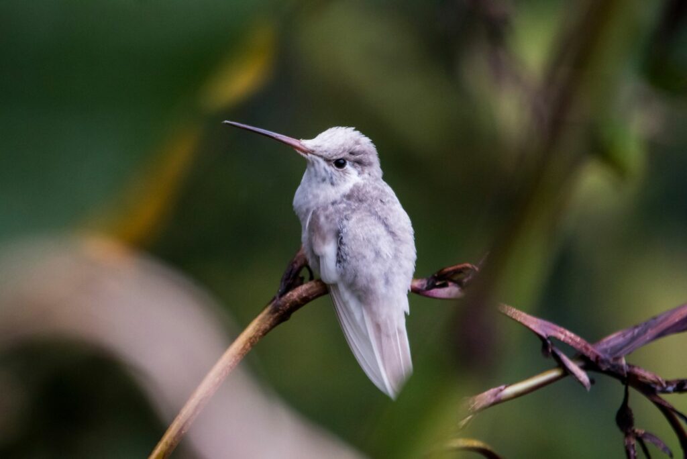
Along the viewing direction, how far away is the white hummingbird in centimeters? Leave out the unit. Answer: 30.3
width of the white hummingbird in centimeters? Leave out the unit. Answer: 2.7
